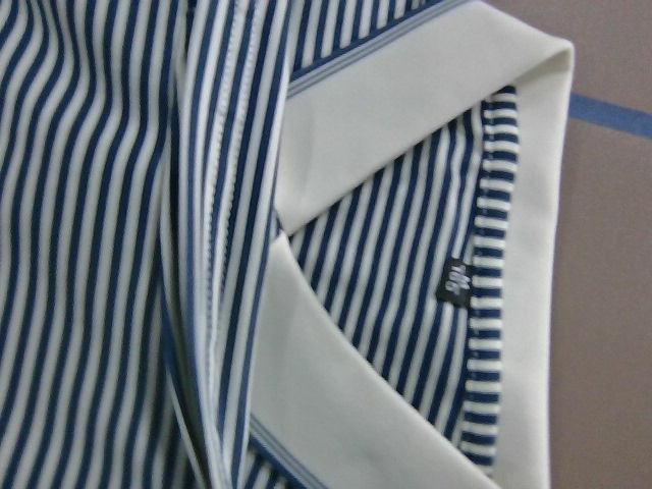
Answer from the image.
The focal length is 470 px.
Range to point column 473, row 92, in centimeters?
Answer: 16.1 centimeters
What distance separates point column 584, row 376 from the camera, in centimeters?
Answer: 16.5 centimeters
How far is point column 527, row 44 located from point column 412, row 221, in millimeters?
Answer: 72 millimeters
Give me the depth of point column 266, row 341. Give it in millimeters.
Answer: 147 millimeters
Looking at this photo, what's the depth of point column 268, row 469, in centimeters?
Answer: 14.6 centimeters
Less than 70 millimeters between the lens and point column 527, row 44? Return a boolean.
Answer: False
